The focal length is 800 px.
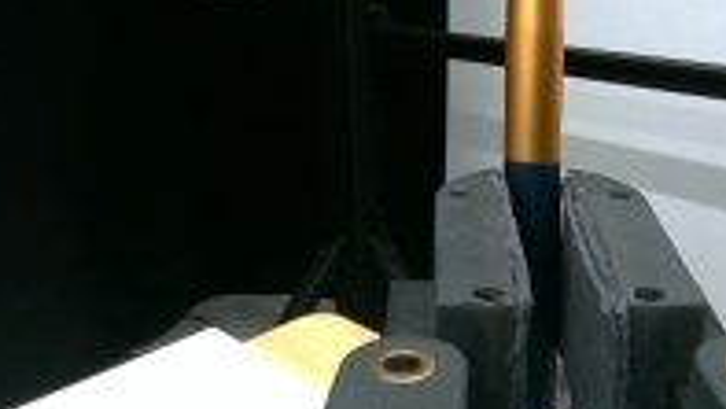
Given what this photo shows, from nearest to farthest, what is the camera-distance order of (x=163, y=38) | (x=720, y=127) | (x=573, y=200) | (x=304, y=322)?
1. (x=573, y=200)
2. (x=304, y=322)
3. (x=720, y=127)
4. (x=163, y=38)

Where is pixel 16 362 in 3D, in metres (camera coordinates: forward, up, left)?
(1.393, -0.259, 0.559)

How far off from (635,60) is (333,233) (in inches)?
28.33

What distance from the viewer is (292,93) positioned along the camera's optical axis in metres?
1.61

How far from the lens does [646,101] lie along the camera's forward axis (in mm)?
1395

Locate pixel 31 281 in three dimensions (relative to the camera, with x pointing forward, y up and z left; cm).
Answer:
(137.6, -12.5, 53.1)

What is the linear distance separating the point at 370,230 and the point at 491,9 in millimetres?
497

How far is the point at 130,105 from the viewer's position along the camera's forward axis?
1416 millimetres

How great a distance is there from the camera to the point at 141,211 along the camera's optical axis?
4.828ft

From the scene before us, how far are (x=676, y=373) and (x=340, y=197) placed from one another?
1465 millimetres

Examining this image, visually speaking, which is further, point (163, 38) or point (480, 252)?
point (163, 38)

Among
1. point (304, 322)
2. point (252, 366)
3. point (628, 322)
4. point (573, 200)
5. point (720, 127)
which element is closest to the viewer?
point (628, 322)

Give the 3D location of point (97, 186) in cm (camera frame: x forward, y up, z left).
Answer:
(140.9, 3.2, 43.8)

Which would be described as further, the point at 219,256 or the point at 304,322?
the point at 219,256

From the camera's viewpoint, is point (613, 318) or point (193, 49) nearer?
point (613, 318)

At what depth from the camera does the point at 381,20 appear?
141.7 centimetres

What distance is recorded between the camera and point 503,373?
78 mm

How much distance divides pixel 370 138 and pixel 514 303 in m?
1.43

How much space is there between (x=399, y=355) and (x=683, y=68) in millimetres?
1028

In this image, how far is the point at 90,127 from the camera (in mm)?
1378

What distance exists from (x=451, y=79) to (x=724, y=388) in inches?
67.51

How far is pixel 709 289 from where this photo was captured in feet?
4.57

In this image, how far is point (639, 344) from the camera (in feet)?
0.24
